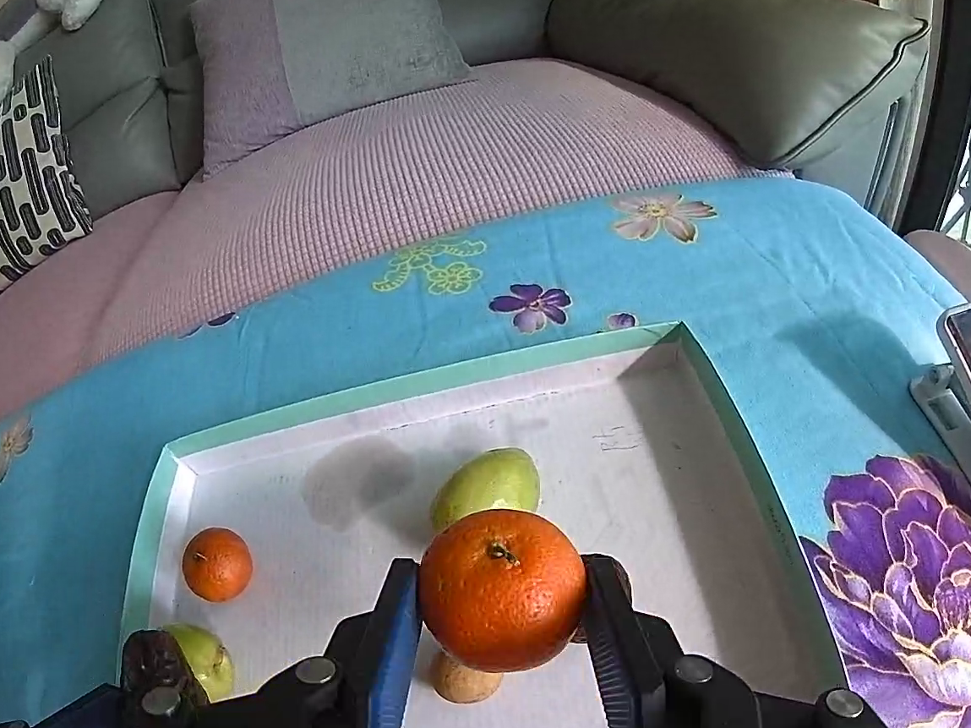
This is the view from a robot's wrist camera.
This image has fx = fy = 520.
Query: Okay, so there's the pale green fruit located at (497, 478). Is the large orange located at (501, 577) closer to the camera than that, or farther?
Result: closer
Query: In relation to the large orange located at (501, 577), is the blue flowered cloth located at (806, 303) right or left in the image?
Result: right
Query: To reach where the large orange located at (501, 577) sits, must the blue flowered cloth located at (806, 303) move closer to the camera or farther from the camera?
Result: closer
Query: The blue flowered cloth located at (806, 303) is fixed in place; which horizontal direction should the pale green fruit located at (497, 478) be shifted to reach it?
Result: right
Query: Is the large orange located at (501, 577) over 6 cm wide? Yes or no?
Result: No.
